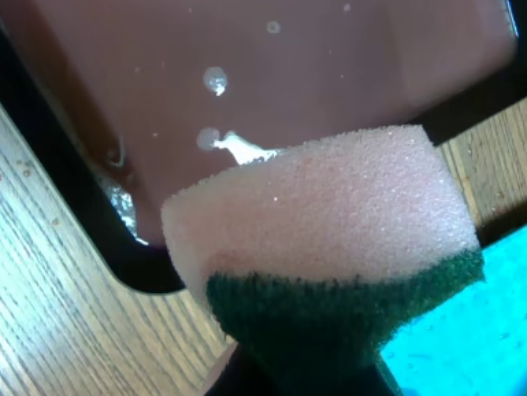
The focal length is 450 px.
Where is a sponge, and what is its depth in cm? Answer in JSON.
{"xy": [320, 237], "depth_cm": 7.1}
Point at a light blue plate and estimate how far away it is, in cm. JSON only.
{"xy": [487, 350], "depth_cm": 31.7}
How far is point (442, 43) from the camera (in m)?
0.259
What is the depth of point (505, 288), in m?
0.309
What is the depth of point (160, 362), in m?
0.256
